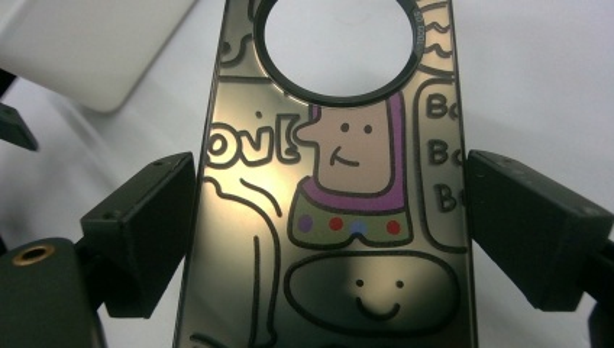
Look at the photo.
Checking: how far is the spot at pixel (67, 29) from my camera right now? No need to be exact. 9 in.
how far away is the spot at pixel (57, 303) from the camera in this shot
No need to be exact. 2 in.
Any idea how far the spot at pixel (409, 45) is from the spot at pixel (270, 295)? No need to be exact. 7 in.
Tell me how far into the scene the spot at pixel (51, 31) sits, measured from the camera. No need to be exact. 9 in.
